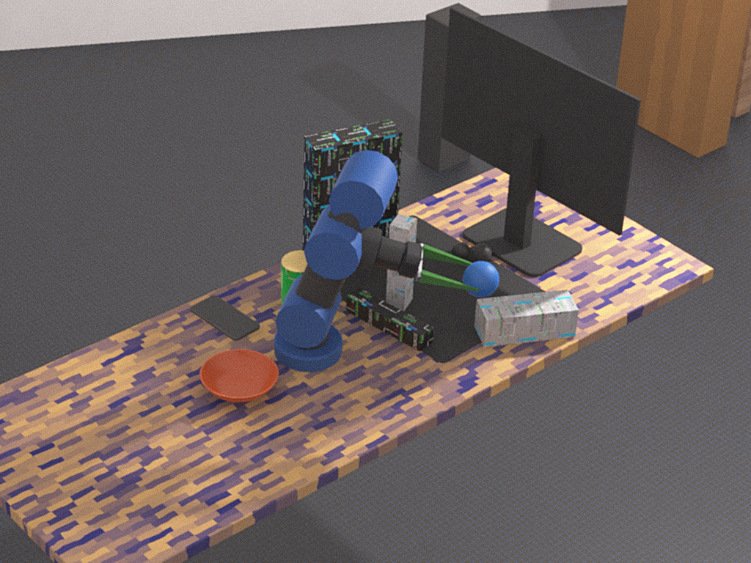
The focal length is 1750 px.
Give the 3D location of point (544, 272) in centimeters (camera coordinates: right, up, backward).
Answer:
(35.2, 1.9, -364.9)

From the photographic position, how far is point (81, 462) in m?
3.125

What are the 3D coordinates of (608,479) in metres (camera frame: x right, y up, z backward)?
(0.585, -0.497, -4.405)

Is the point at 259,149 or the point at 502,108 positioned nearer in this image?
the point at 502,108

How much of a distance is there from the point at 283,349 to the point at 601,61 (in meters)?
3.163

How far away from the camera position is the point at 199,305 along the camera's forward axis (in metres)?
3.508

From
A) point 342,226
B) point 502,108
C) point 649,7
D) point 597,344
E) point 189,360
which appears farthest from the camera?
point 649,7

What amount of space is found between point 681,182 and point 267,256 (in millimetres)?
1380

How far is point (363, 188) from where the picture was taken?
309.7 centimetres

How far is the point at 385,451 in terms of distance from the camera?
3.209 m

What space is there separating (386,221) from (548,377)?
1260 mm

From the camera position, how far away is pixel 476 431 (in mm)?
4538

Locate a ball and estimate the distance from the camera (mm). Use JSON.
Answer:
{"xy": [481, 278], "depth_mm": 3180}

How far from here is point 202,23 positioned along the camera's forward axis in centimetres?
624.4

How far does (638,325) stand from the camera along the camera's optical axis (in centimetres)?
493.8

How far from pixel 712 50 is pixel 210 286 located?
1.756 m

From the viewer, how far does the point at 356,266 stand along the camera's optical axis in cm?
313.7

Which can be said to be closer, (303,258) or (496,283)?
(496,283)
